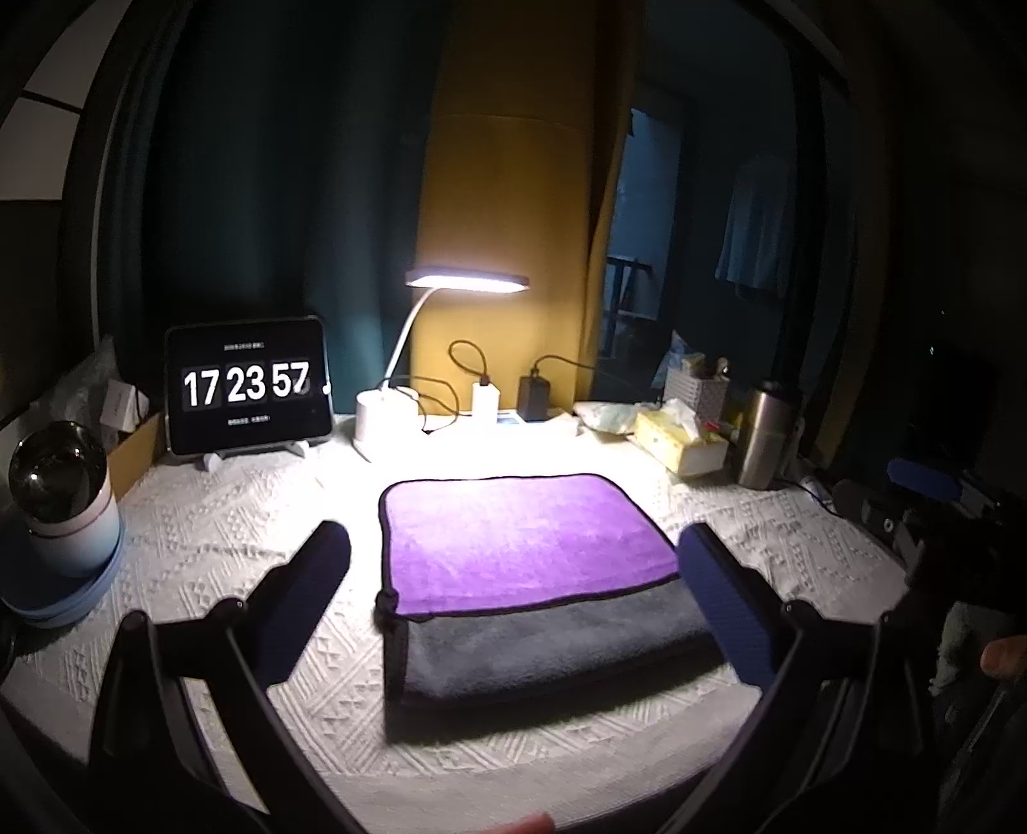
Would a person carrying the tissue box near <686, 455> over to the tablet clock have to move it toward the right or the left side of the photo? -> left
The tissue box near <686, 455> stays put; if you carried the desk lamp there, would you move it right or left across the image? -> right
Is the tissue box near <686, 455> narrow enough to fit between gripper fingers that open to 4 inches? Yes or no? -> yes
